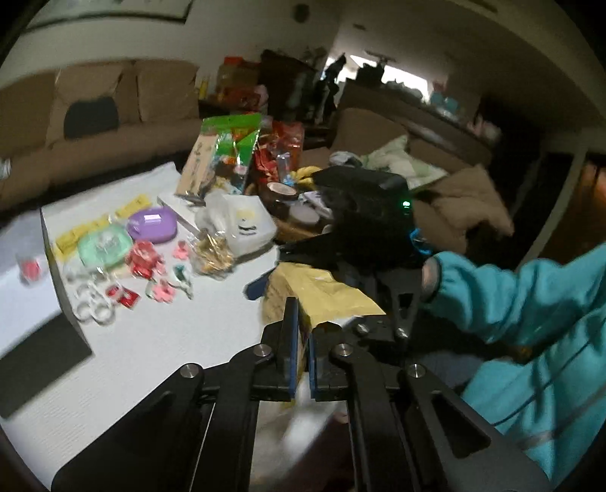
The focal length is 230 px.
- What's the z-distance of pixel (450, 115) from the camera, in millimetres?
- Approximately 1449 millimetres
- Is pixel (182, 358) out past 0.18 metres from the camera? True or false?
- True
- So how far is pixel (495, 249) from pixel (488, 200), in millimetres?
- Approximately 320 millimetres
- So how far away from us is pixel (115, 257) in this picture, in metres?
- Approximately 0.347 metres
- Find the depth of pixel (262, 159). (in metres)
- Approximately 0.604 metres
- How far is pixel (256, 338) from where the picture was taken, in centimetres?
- Approximately 35.7 centimetres
